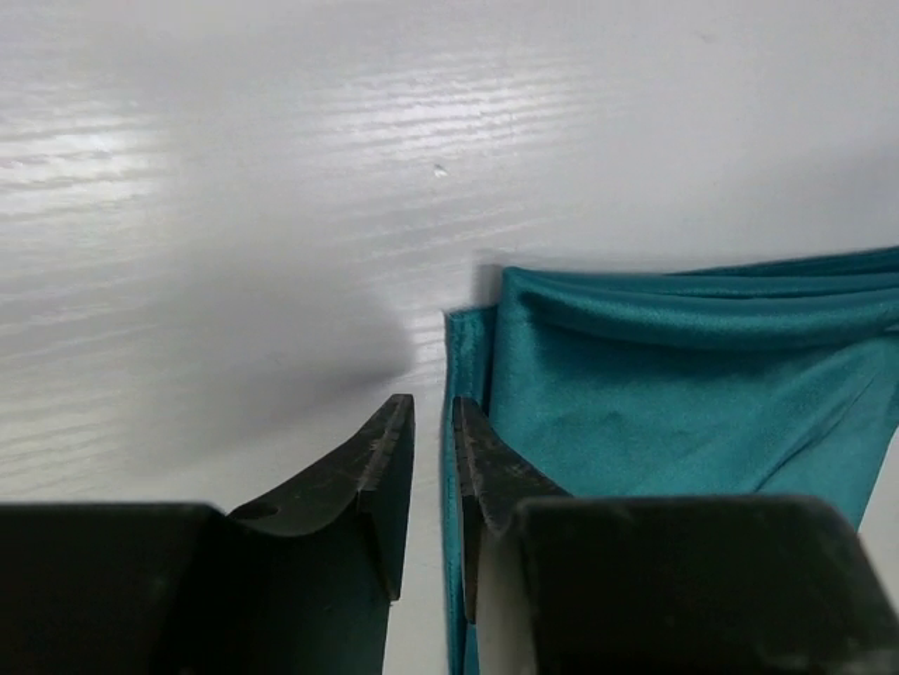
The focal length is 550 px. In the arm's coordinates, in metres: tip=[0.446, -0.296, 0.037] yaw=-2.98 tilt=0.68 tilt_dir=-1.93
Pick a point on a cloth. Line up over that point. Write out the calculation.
Cloth: pixel (732, 380)
Spot straight below the gripper: (408, 379)
Gap right in the picture ≈ 0.134 m
Gap up in the picture ≈ -0.019 m
Picture right, in the arm's axes = (cos(yaw), sin(yaw)) = (cos(-2.98), sin(-2.98)) = (-0.987, -0.161)
Picture up, in the arm's axes = (-sin(yaw), cos(yaw)) = (0.161, -0.987)
Move = gap right * picture right + gap up * picture up = 0.134 * (-0.987, -0.161) + (-0.019) * (0.161, -0.987) = (-0.135, -0.003) m
New position = tip + move = (0.446, -0.296) + (-0.135, -0.003) = (0.311, -0.299) m
Length of the move = sqrt((-0.135)^2 + (-0.003)^2) = 0.135 m
Already lined up (within 0.02 m)? 0.135 >= 0.02, so no
